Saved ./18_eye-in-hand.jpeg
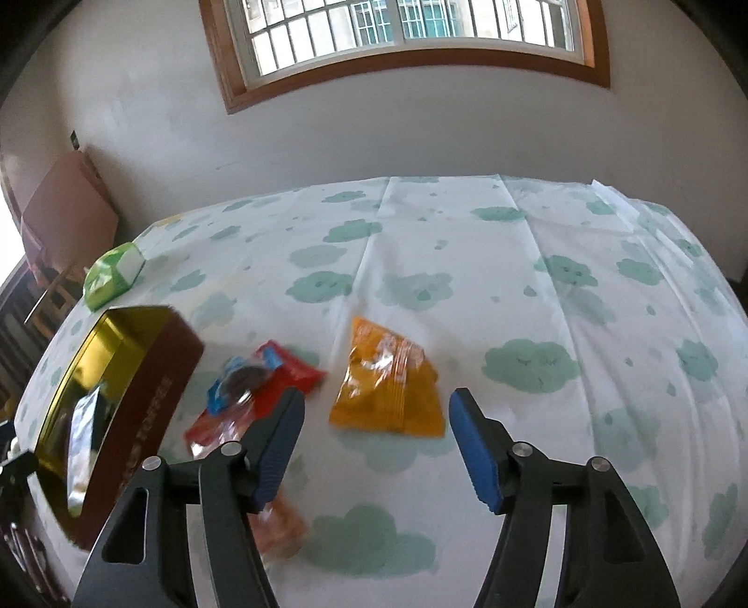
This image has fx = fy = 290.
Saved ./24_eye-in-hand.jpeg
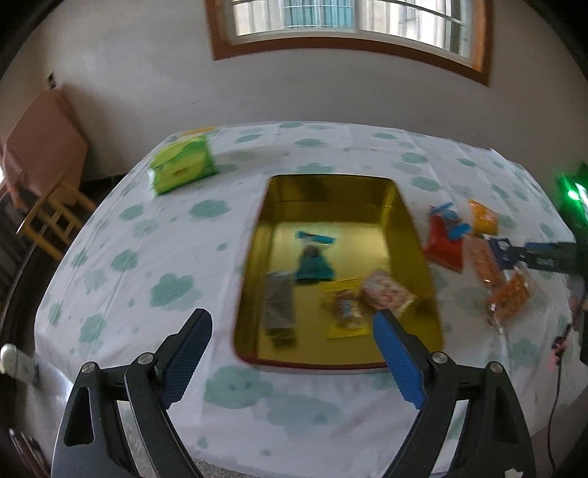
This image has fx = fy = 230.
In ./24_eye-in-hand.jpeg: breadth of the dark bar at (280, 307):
27 mm
